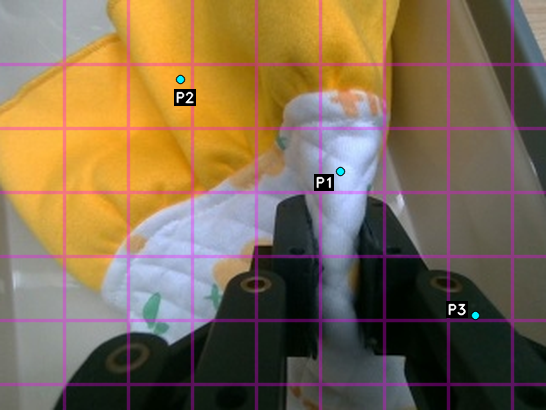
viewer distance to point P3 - 6 cm
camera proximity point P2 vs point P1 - Point P1
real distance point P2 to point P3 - 10 cm
